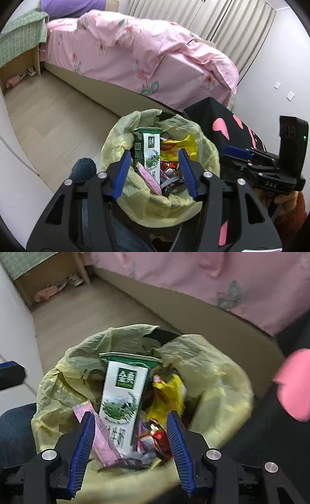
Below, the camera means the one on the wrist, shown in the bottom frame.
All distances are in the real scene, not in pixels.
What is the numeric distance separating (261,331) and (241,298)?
0.334 ft

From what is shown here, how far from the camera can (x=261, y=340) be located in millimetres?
490

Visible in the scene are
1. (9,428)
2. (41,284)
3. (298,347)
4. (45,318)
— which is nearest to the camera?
(298,347)

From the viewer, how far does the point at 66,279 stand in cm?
159.5

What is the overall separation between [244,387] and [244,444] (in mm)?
86

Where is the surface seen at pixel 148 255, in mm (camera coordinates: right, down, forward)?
(-13, -493, 708)

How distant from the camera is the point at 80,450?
3.25 inches

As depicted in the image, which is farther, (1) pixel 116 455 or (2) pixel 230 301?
(2) pixel 230 301

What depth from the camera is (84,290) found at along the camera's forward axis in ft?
4.82

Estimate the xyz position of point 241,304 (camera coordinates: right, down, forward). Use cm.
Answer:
(23.9, -19.4, 48.2)

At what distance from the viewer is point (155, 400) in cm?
28.1

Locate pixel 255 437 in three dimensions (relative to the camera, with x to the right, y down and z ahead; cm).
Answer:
(7.8, 4.6, 13.6)

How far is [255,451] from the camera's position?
0.431 feet

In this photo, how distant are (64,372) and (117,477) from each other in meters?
0.16

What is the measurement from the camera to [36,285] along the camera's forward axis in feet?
4.78

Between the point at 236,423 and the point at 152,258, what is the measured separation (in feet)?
2.45

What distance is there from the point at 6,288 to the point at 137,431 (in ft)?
4.12

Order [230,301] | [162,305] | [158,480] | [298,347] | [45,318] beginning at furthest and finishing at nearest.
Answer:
[45,318] → [162,305] → [230,301] → [298,347] → [158,480]

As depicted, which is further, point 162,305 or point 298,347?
point 162,305

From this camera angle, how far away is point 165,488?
0.13 metres

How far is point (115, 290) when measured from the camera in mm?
1351

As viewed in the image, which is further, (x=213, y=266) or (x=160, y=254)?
(x=160, y=254)

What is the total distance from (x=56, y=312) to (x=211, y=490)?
159.3 centimetres
